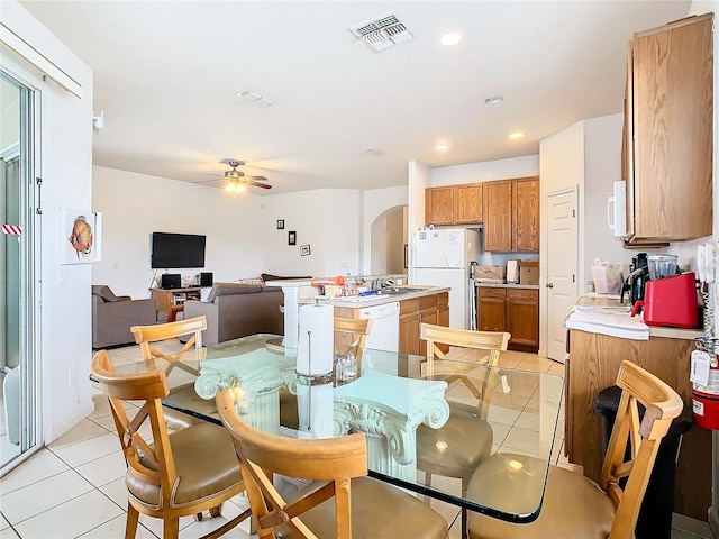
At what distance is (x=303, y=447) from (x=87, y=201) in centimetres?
312

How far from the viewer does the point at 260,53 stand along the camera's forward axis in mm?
2840

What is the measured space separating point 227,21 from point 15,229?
1.93 meters

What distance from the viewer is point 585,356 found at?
6.41 ft

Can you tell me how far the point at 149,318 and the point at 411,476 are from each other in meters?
5.21

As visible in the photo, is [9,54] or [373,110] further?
[373,110]

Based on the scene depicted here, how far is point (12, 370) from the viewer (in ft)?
8.27

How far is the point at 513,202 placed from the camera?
5473mm

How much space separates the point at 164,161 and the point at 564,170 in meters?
5.75

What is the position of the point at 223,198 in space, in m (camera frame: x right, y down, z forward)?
(-2.99, -1.56, 8.24)

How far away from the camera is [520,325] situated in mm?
5215

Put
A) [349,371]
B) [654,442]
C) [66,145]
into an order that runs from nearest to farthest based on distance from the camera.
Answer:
1. [654,442]
2. [349,371]
3. [66,145]

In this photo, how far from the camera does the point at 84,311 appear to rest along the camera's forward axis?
115 inches

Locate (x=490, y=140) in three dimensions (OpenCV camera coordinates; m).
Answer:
(1.70, -1.67, 4.88)

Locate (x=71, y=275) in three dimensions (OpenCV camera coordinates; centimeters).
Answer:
(-211, 5, 276)

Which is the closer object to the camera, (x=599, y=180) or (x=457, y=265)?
(x=599, y=180)

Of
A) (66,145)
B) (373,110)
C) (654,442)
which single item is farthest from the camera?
(373,110)

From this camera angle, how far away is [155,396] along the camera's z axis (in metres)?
1.18

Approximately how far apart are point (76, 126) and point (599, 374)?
3.79 meters

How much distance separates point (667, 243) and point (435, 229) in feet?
11.3

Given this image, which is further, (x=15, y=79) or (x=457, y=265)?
(x=457, y=265)

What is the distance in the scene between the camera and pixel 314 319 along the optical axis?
5.27ft

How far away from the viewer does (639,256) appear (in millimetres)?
2781
